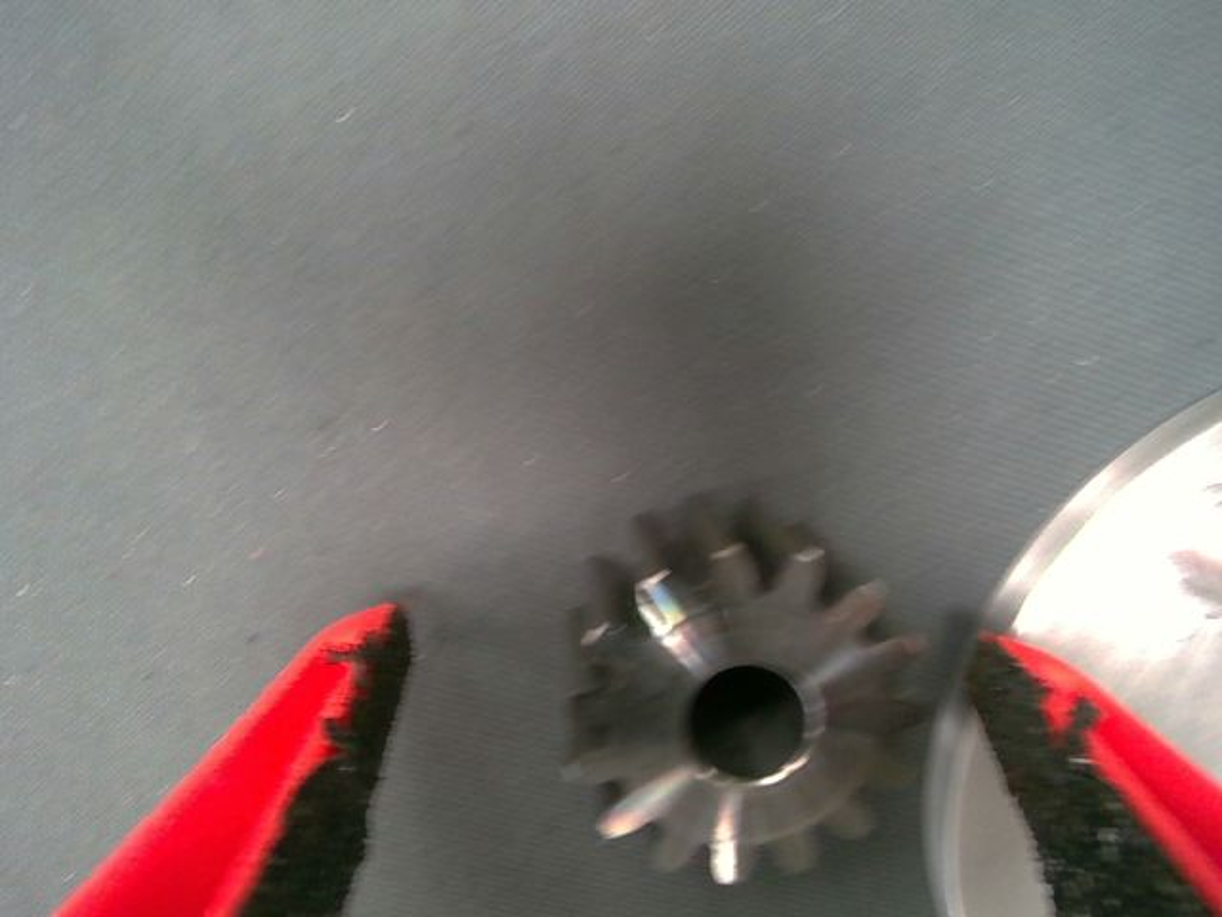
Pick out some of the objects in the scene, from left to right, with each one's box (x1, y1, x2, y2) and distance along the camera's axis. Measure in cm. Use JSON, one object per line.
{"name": "metal bevel gear", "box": [565, 501, 924, 885], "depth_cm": 8.9}
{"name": "round silver metal disc", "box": [926, 394, 1222, 917], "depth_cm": 10.2}

